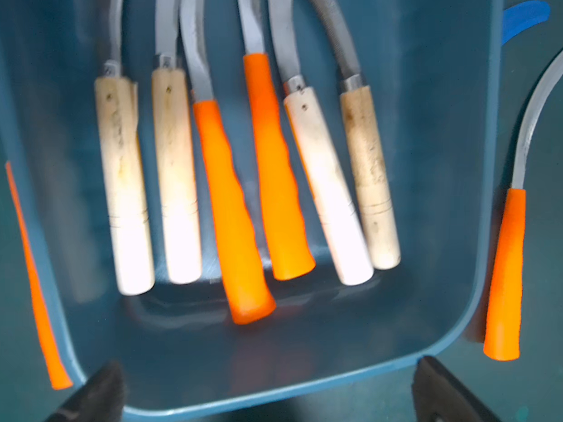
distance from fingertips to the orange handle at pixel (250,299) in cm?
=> 11.6cm
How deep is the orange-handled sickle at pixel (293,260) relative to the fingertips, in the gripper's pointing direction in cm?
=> 11.6cm
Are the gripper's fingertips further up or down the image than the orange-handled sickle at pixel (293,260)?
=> down
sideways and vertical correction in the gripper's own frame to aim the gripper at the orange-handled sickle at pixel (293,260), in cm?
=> 2.5cm to the right, 3.6cm down
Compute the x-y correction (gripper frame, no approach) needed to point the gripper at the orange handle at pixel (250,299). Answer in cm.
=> 0.5cm to the left, 5.6cm down
